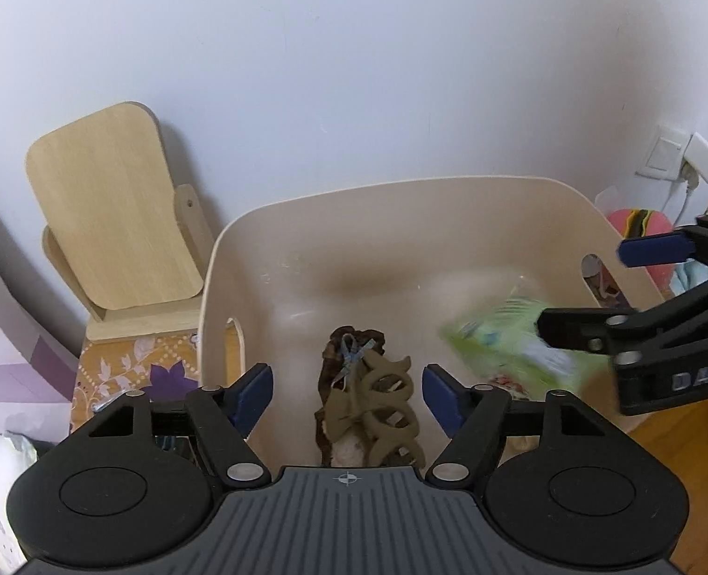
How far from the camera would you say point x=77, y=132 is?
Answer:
17 cm
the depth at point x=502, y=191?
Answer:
23 cm
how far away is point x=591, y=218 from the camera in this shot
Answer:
23 cm
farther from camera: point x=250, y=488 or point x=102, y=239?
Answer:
Point x=102, y=239
